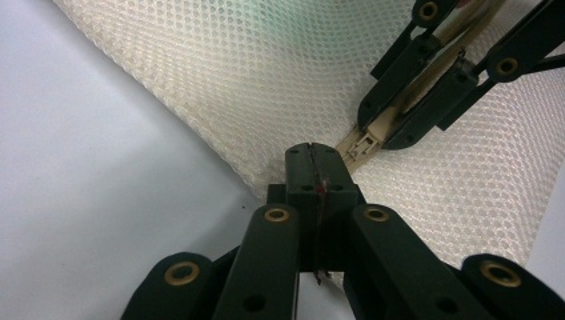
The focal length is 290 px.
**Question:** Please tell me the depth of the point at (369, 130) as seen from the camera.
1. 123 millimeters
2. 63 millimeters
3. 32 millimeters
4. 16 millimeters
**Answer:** 1. 123 millimeters

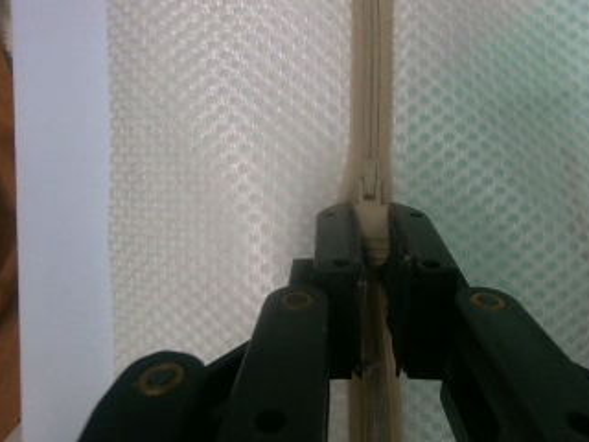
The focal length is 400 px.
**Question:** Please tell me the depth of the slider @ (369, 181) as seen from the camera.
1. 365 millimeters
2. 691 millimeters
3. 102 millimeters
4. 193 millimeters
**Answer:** 3. 102 millimeters

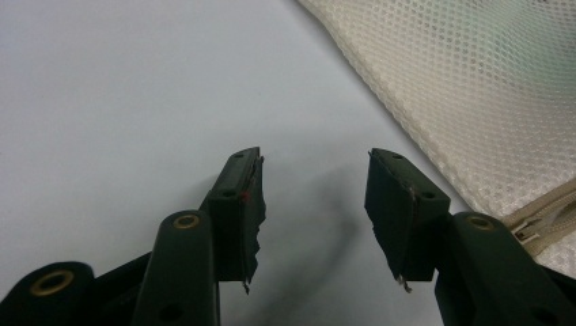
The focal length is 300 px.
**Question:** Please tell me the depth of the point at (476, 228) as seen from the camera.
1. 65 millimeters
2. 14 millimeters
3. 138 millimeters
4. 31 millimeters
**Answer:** 1. 65 millimeters

